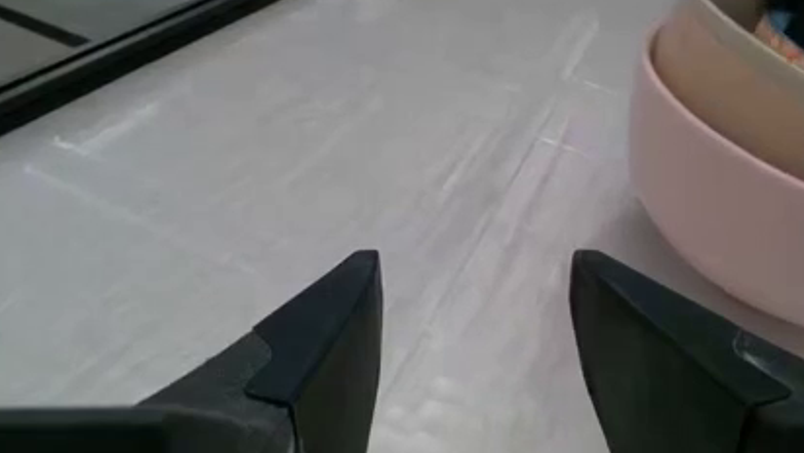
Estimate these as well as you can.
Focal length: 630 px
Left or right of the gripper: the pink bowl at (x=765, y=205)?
right
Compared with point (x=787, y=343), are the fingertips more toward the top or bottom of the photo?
top
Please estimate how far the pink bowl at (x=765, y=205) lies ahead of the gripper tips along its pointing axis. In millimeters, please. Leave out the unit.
100
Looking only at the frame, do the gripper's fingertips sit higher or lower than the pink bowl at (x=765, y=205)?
lower
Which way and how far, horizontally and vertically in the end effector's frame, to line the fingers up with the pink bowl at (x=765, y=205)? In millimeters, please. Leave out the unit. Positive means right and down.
(107, 27)
